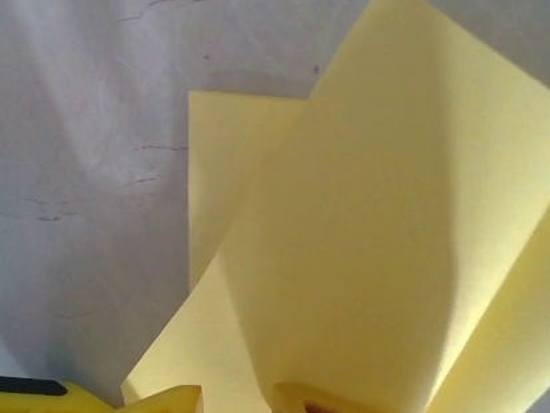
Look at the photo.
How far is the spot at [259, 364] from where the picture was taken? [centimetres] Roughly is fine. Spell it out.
Ten centimetres
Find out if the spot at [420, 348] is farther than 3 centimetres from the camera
Yes
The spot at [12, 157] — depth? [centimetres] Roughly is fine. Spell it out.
Thirteen centimetres
